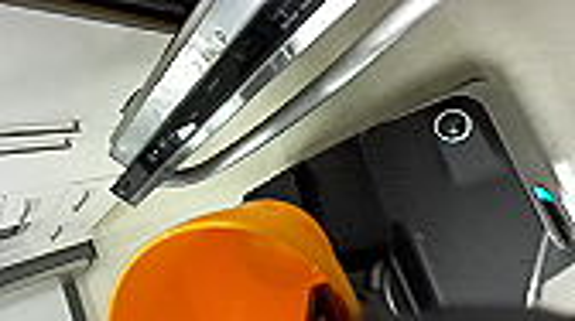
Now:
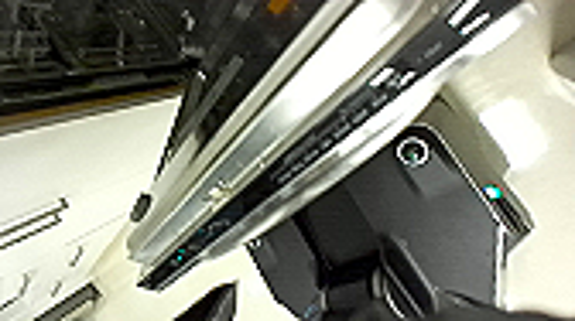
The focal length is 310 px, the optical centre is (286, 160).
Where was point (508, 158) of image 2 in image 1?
[564, 178]
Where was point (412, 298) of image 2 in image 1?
[414, 301]
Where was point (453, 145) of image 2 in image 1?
[501, 125]
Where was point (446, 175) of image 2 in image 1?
[487, 158]
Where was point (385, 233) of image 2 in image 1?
[399, 222]
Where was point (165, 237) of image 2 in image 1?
[145, 118]
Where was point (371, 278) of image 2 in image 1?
[371, 268]
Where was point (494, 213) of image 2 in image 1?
[542, 213]
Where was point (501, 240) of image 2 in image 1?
[543, 248]
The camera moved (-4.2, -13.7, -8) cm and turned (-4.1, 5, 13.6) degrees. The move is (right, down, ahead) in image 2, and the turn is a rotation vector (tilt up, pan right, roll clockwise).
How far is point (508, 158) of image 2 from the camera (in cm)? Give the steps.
In image 1: (564, 178)
Lens distortion: small
Without the rotation = (564, 178) rotated by (4.1, -5, -13.6) degrees = (514, 97)
Disparity in y = 97 - 158 = -61 px
Pixels from centre = 97 - 160 = -63 px
Depth = (focal length * move down - pixels from centre * move ahead) / disparity = (310 * (-13.7) - (-63) * (-8)) / (-61) = (-4247 - 504) / (-61) = -4751 / (-61) = 77.9 cm
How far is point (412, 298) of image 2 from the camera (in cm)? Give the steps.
In image 1: (414, 301)
Lens distortion: small
Without the rotation = (414, 301) rotated by (4.1, -5, -13.6) degrees = (406, 242)
Disparity in y = 242 - 298 = -56 px
Pixels from centre = 242 - 160 = 82 px
Depth = (focal length * move down - pixels from centre * move ahead) / disparity = (310 * (-13.7) - 82 * (-8)) / (-56) = (-4247 - (-656)) / (-56) = -3591 / (-56) = 64.1 cm
